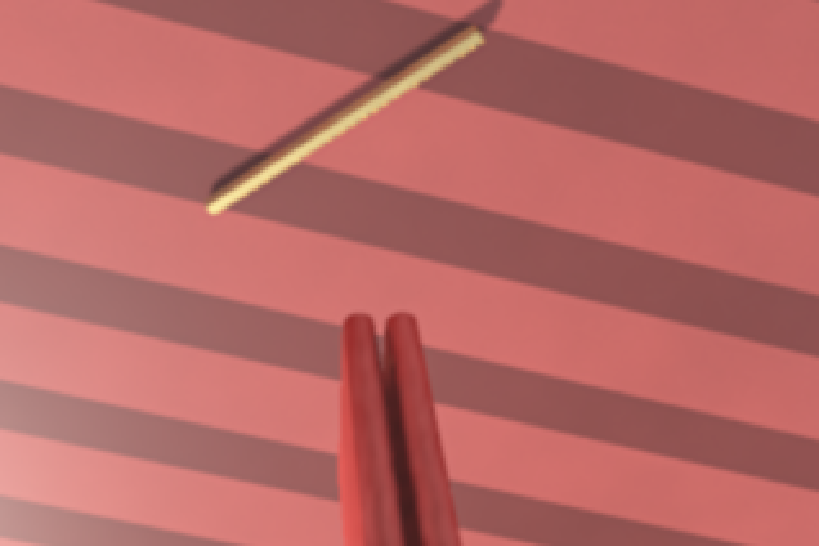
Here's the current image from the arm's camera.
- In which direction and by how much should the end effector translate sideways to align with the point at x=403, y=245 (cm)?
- Right 1.4 cm
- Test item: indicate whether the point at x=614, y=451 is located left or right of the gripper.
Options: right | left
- right
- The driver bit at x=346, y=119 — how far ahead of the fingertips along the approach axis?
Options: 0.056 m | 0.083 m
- 0.083 m
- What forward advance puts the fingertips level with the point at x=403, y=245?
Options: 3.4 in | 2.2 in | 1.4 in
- 3.4 in
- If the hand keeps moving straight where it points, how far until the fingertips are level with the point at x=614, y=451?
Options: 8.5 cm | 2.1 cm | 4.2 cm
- 8.5 cm
